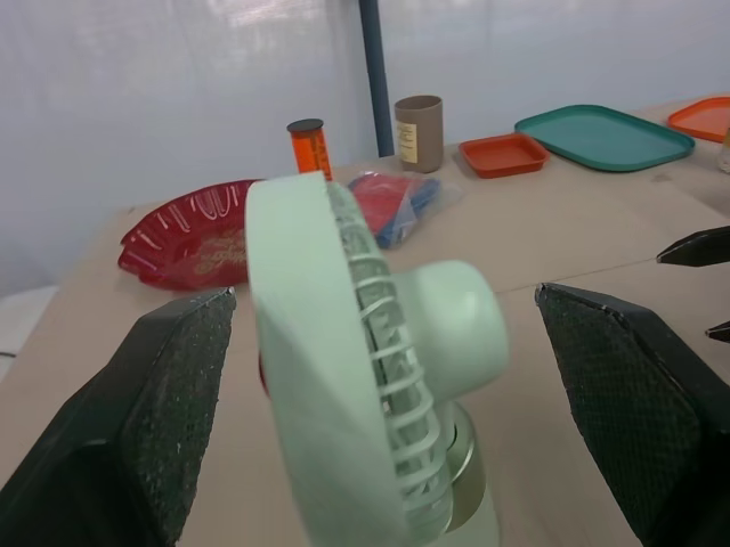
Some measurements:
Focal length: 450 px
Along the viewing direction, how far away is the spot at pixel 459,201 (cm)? 59.6 cm or so.
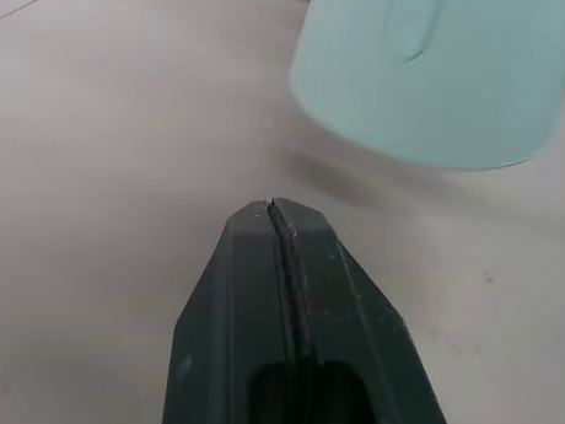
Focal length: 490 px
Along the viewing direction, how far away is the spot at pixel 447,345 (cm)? 16.6 cm or so.
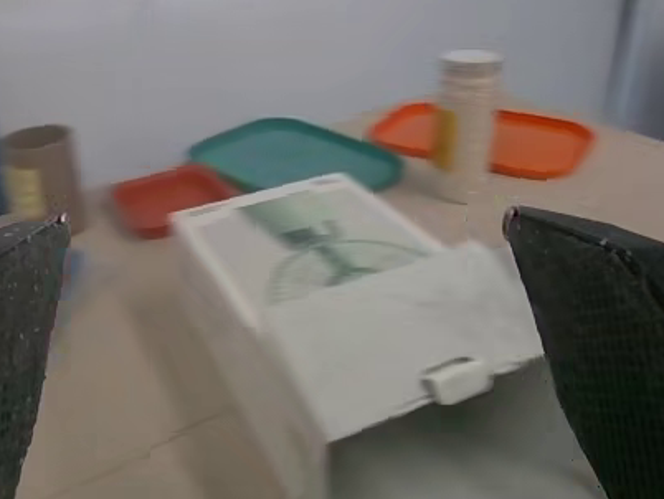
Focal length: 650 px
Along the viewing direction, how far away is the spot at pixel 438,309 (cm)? 37.2 cm or so.
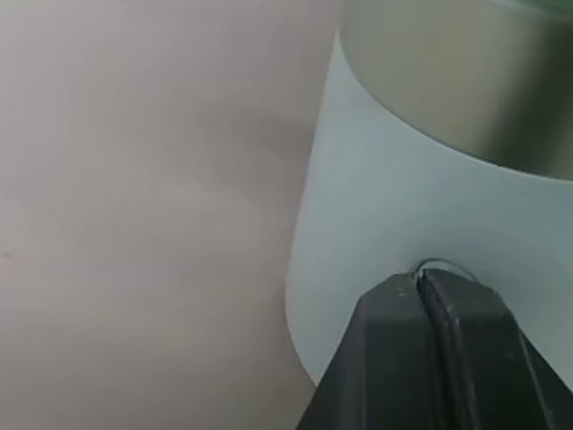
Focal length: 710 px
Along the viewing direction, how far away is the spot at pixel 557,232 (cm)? 9.1 cm or so.
